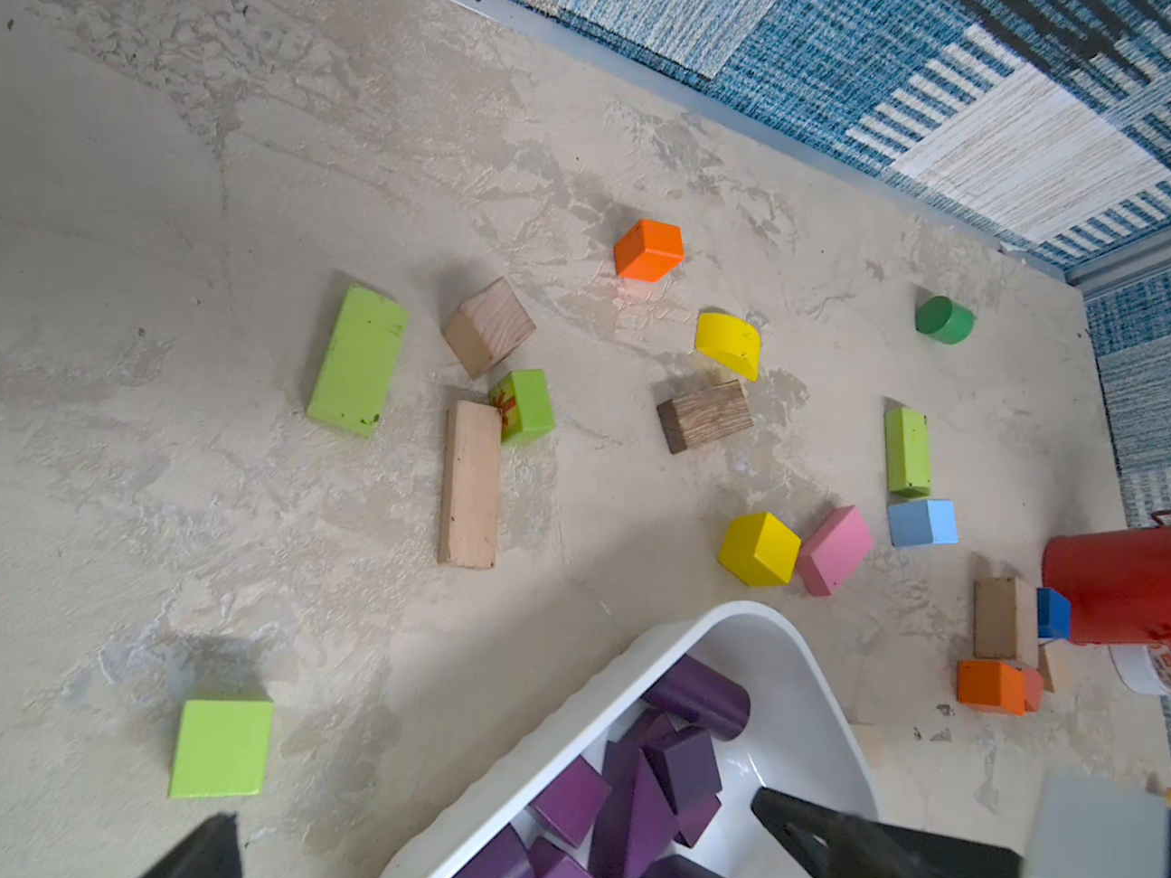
So how far away from us is the lime-green block at pixel (358, 368) in this picture?
Answer: ~269 millimeters
Could you tell me how long the lime-green block at pixel (358, 368) is in the real world?
Answer: ~61 millimeters
Report the depth value at the white storage bin.
Answer: ~324 millimeters
